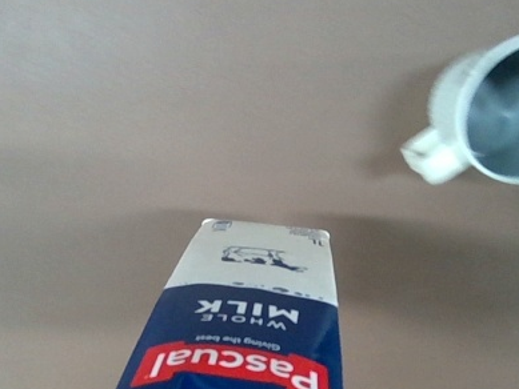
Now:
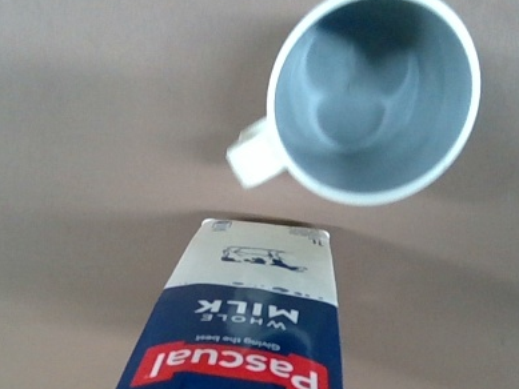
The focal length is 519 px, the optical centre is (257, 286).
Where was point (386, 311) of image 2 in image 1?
[511, 278]
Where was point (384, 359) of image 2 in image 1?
[511, 318]
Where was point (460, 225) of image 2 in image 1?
out of view
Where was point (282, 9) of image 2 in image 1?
[427, 56]
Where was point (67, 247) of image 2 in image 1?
hidden
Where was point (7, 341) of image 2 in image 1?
hidden
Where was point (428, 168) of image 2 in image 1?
out of view
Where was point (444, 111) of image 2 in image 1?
out of view
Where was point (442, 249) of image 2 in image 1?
out of view
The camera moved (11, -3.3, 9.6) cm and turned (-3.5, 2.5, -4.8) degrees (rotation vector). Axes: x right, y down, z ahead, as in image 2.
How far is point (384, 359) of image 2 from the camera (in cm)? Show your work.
In image 1: (511, 318)
Lens distortion: small
Without the rotation = (511, 318) rotated by (3.5, -2.5, 4.8) degrees = (481, 306)
Shift in x = 481 − 384 = 97 px
Pixels from centre = 481 − 257 = 224 px
Depth = (focal length × move right − pixels from centre × move ahead) / shift = (519 × 11 − 224 × 9.6) / 97 = (5709 − 2150.4) / 97 = 3558.6 / 97 = 36.7 cm
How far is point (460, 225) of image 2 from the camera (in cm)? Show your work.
In image 1: out of view, so can't triangulate
Depth by eye ≈ 31.3 cm
